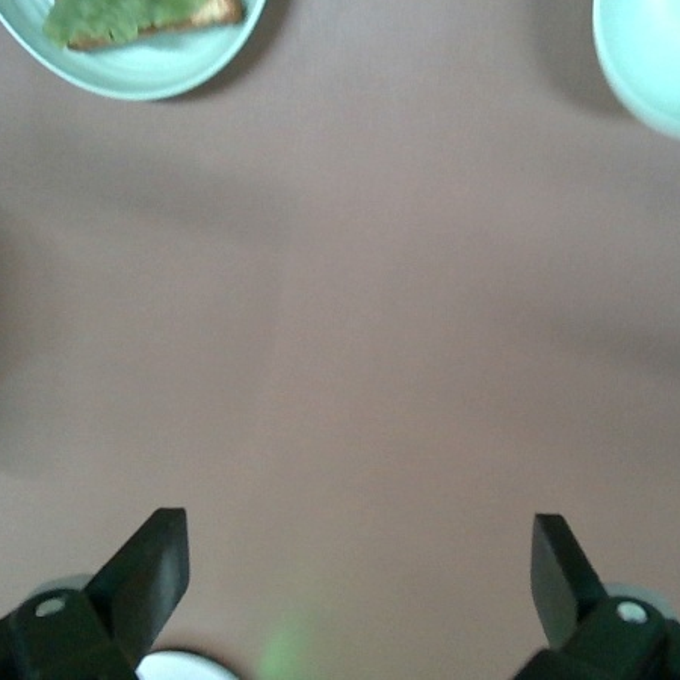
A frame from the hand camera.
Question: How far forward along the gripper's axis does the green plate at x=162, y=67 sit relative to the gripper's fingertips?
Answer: 23.1 cm

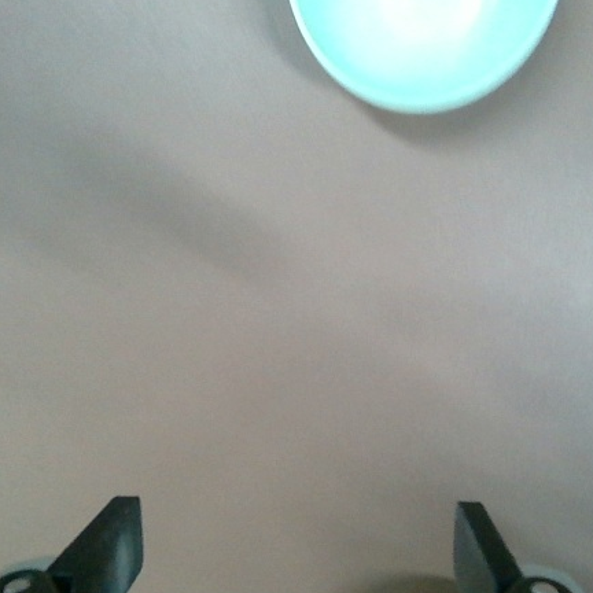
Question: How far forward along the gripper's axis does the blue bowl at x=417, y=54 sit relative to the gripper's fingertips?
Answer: 15.9 cm

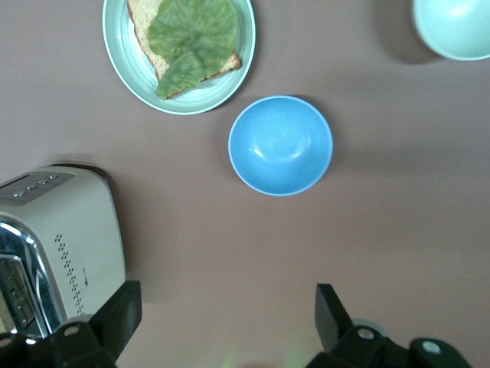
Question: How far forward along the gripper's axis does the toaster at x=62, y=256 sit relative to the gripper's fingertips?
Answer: 21.1 cm

